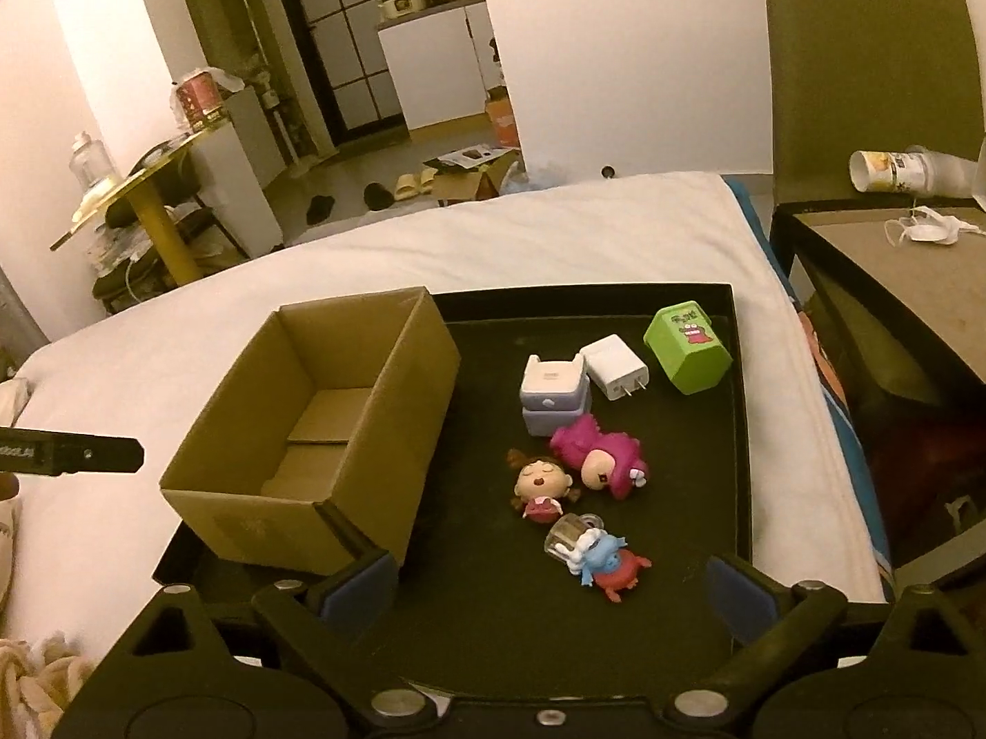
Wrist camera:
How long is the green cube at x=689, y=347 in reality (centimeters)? I'd say 7.3 cm.
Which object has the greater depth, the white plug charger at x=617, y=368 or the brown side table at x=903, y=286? It's the brown side table.
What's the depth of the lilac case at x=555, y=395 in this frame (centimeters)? The lilac case at x=555, y=395 sits about 35.5 cm away.
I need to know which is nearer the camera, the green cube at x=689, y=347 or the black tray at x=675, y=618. The black tray, by the look of it.
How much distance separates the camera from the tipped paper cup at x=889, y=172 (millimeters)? That's 543 mm.
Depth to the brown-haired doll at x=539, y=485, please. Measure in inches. I'd say 12.7 in.
